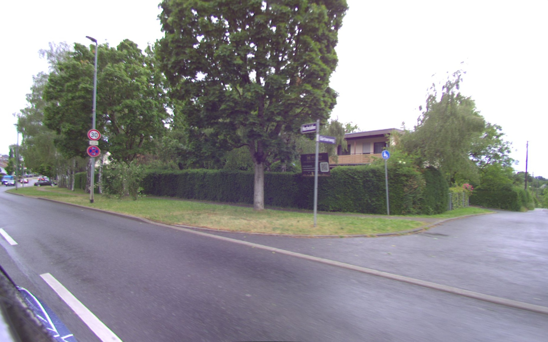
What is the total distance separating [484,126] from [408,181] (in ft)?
14.5

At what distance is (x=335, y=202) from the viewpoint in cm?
1455

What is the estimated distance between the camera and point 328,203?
1459 cm

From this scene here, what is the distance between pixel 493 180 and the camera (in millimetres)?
33687

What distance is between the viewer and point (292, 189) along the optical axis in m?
16.0

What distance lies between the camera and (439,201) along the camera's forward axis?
60.3 ft

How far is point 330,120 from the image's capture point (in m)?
10.6

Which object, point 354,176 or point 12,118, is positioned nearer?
point 354,176

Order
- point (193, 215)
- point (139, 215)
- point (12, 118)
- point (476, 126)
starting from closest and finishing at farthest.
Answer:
point (139, 215) < point (193, 215) < point (476, 126) < point (12, 118)

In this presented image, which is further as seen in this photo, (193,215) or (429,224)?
(193,215)

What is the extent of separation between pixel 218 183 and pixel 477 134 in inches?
635

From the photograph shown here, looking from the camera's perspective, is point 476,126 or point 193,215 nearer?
point 193,215

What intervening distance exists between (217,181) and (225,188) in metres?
1.20

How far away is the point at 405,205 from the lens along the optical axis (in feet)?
48.6

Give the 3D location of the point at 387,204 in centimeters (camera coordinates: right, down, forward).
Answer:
(605, 171, 1465)

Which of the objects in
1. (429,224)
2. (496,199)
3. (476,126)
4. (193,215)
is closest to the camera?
(429,224)

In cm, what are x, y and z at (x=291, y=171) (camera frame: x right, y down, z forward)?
(159, 10, 2042)

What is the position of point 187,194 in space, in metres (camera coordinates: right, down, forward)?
(-6.57, 1.94, 22.84)

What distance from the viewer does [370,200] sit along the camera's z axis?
14.5 m

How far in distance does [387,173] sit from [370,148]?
1380 cm

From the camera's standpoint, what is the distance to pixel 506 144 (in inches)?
1413

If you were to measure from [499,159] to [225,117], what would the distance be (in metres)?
37.7

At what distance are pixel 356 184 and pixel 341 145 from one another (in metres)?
4.55
